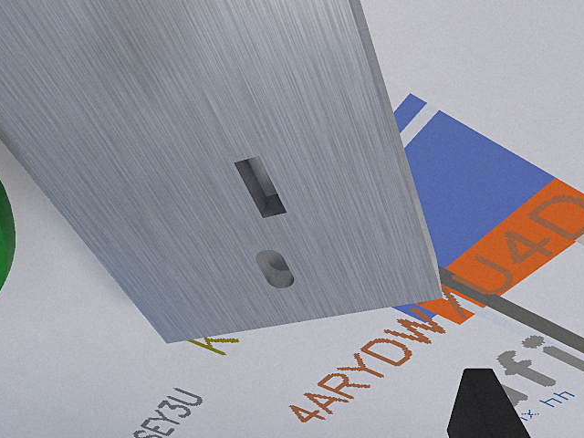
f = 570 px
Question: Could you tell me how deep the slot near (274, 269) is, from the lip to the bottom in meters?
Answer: 0.006

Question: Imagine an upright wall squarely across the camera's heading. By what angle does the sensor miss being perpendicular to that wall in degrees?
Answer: 42

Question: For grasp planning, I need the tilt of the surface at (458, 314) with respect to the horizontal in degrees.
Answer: 0

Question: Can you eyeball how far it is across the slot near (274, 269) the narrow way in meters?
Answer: 0.007

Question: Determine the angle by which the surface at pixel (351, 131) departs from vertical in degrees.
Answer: 90

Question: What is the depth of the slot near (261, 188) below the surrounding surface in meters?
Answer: 0.008

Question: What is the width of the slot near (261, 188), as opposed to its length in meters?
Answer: 0.006

